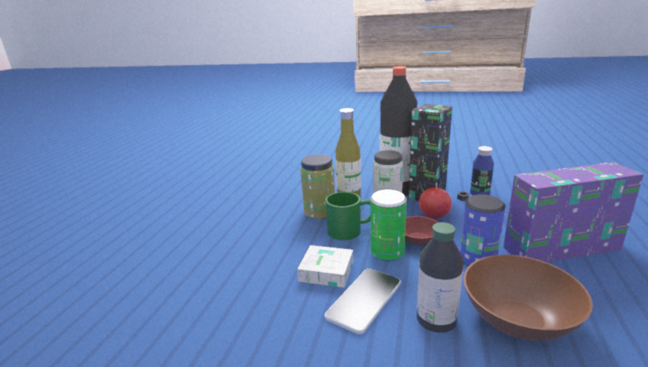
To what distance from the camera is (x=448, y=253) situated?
547mm

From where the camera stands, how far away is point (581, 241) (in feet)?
2.390

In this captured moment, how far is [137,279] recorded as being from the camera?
29.48 inches

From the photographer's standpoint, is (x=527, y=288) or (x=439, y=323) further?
(x=527, y=288)

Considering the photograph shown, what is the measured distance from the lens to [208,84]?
2751 mm

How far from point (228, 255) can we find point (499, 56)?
6.127 ft

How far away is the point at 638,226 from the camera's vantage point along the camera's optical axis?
2.713 ft

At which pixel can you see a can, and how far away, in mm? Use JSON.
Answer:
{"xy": [387, 225], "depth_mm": 726}

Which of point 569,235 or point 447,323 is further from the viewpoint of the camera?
point 569,235

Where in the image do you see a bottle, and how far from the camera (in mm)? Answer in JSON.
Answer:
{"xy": [348, 156], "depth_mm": 922}

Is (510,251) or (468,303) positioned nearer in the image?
(468,303)

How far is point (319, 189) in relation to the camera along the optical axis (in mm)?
888

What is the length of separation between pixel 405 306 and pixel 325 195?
330mm

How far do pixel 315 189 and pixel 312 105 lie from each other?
1175mm

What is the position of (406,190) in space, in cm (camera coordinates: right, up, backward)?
(20.7, -1.8, -100.9)

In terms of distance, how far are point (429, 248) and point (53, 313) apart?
24.76 inches

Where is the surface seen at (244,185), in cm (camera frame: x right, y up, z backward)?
(-22.5, -0.5, -112.7)

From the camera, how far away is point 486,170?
955mm

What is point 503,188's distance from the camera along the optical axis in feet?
3.360
